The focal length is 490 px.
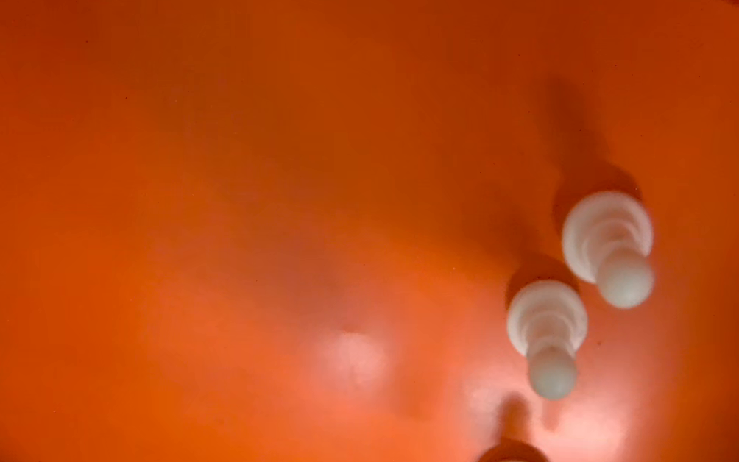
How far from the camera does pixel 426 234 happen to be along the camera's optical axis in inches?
3.83

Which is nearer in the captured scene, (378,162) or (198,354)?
(378,162)

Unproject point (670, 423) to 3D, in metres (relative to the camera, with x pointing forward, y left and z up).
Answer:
(0.094, -0.066, -0.039)

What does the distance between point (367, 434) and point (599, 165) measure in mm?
76

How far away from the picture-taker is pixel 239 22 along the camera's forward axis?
0.096 metres

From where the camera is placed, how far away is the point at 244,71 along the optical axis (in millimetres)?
98

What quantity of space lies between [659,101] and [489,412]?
2.65 inches

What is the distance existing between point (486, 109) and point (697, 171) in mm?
38

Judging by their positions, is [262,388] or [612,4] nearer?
[612,4]

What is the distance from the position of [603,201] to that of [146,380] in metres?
0.109

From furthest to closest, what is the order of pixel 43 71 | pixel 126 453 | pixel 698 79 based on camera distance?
1. pixel 126 453
2. pixel 43 71
3. pixel 698 79

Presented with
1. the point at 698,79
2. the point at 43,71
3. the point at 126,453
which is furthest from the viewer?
the point at 126,453

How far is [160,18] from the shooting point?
0.328 feet

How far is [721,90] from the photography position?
0.249ft

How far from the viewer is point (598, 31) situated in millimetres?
80

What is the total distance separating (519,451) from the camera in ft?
0.348

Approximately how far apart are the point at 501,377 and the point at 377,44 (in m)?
0.064

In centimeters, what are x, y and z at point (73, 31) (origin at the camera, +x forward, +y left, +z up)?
(10.5, 4.8, 3.0)

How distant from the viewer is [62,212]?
0.118 m

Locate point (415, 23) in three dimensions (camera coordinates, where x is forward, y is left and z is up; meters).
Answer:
(0.088, -0.009, 0.031)

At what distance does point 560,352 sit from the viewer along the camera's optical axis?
2.96 inches

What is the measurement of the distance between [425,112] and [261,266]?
4.5 cm

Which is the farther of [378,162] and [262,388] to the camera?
[262,388]
